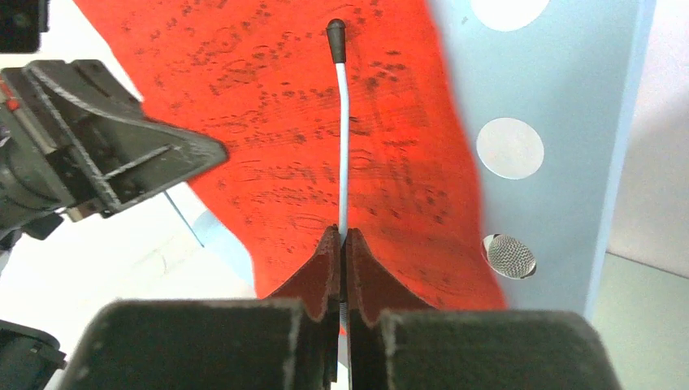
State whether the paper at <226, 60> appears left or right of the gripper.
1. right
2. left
2
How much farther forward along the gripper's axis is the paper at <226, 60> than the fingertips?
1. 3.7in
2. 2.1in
1
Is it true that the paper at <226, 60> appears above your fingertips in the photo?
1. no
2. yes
2
